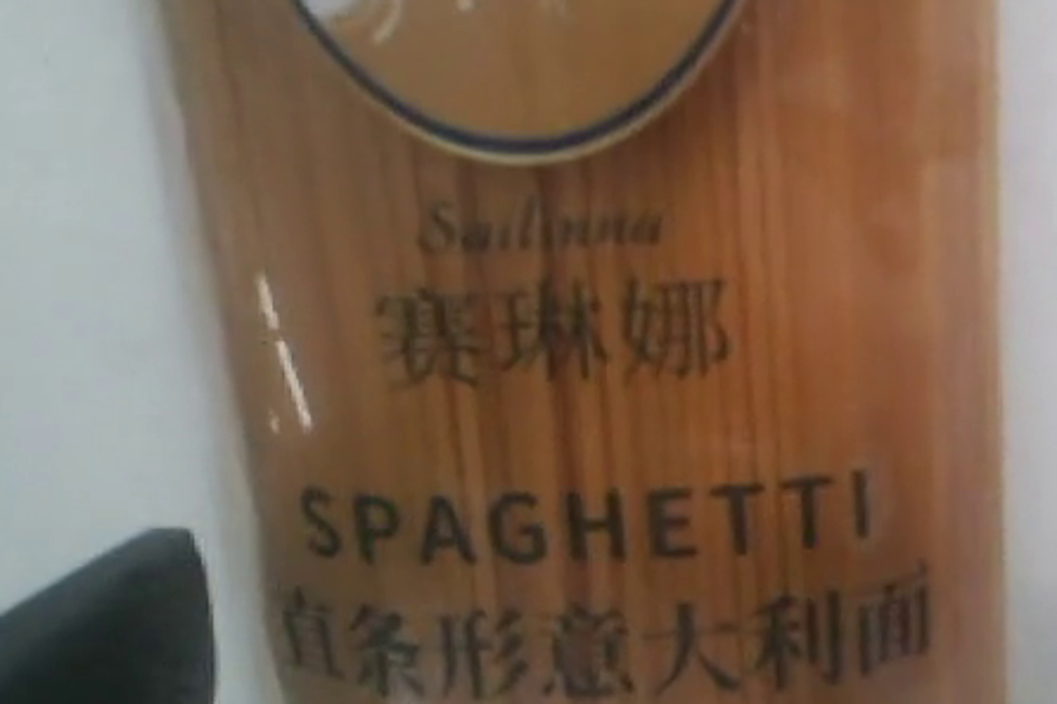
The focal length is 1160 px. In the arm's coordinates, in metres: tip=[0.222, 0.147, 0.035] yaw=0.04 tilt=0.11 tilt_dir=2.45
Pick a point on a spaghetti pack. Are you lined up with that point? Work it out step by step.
Spaghetti pack: at (629, 399)
Where the gripper would land: (689, 636)
Gap right in the picture ≈ -0.006 m
Gap up in the picture ≈ 0.025 m
Picture right, in the arm's axes = (cos(yaw), sin(yaw)) = (cos(0.04), sin(0.04)) = (0.999, 0.040)
Picture up, in the arm's axes = (-sin(yaw), cos(yaw)) = (-0.040, 0.999)
Move = gap right · picture right + gap up · picture up = -0.006 · (0.999, 0.040) + 0.025 · (-0.040, 0.999) = (-0.007, 0.025) m
Goal = tip + move = (0.222, 0.147) + (-0.007, 0.025) = (0.215, 0.172) m
Distance to move = √((-0.007)² + 0.025²) = 0.026 m
Lined up (within 0.02 m)? 0.026 ≥ 0.02, so no
